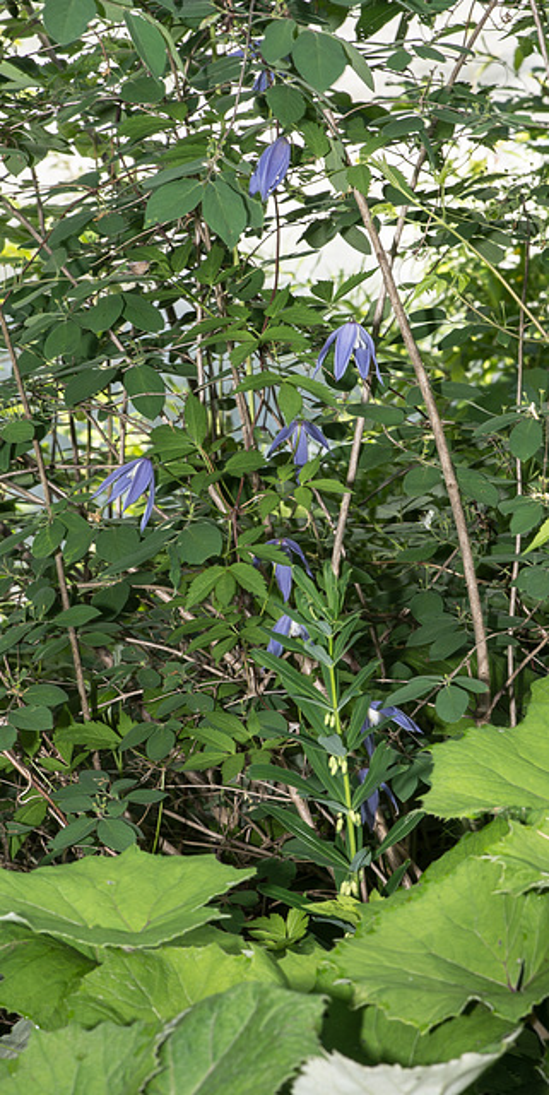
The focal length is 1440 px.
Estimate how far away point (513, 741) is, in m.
0.899
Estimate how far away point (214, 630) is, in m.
1.245
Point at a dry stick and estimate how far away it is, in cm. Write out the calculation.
Pixel: (436, 442)
Endpoints: (354, 190), (483, 709)
Size in pixels = √((483 − 354)² + (709 − 190)²) = 535 px
Physical size ≈ 41.8 cm
Depth = focal length × physical size / size in pixels = 1440 × 41.8 / 535 = 112.5 cm
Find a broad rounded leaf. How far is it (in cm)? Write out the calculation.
Pixel: (224, 211)
Endpoints: (214, 180), (235, 245)
Size in pixels = √((235 − 214)² + (245 − 180)²) = 68 px
Physical size ≈ 5.0 cm
Depth = focal length × physical size / size in pixels = 1440 × 5.0 / 68 = 105.9 cm
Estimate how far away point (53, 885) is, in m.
0.838
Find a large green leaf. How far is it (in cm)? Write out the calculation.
Pixel: (161, 981)
Endpoints: (0, 998), (271, 960)
Size in pixels = √((271 − 0)² + (998 − 960)²) = 274 px
Physical size ≈ 14.7 cm
Depth = focal length × physical size / size in pixels = 1440 × 14.7 / 274 = 77.3 cm
